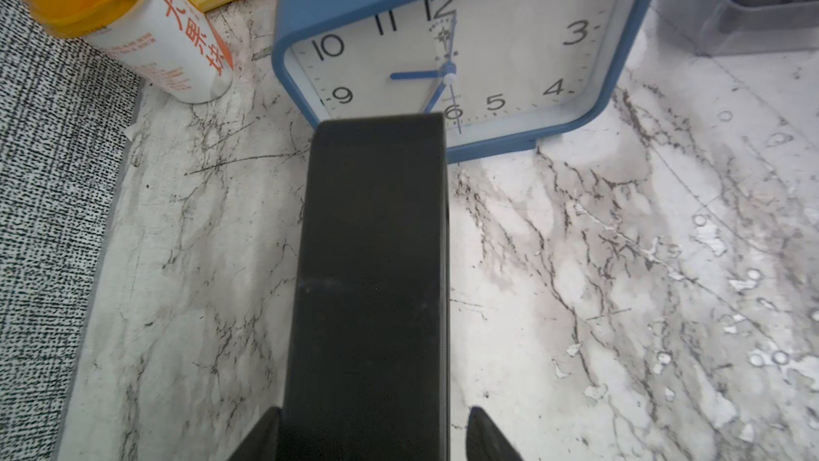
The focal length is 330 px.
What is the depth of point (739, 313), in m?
0.147
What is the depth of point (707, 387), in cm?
14.4
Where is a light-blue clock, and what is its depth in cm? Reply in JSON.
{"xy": [483, 29], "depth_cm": 12.7}
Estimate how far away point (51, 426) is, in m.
0.269
